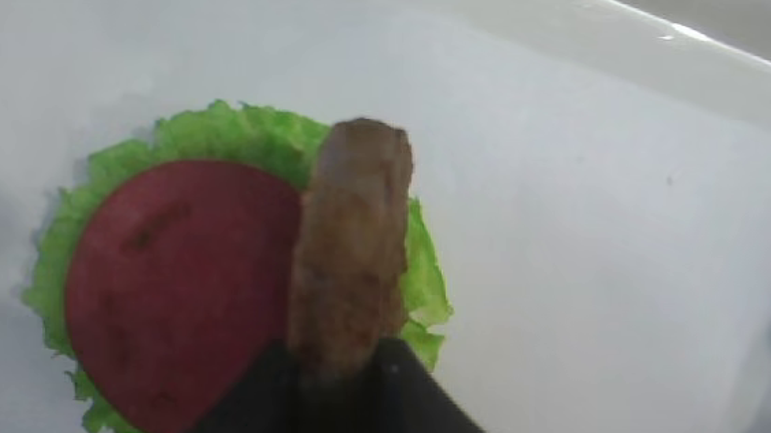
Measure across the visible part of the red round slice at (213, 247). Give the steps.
True size ≈ 7.8 cm
Endpoints: (88, 372), (282, 181)
Apparent size = sqrt((282 - 88)^2 + (372 - 181)^2) = 272 px
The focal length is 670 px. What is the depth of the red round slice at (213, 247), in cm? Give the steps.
Distance = focal length * true size / apparent size = 670 * 7.8 / 272 = 19.2 cm
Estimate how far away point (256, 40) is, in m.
0.210
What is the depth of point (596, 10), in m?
0.212
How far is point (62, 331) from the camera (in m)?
0.198
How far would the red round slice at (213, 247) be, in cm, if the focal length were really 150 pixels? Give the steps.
Distance = focal length * true size / apparent size = 150 * 7.8 / 272 = 4.3 cm
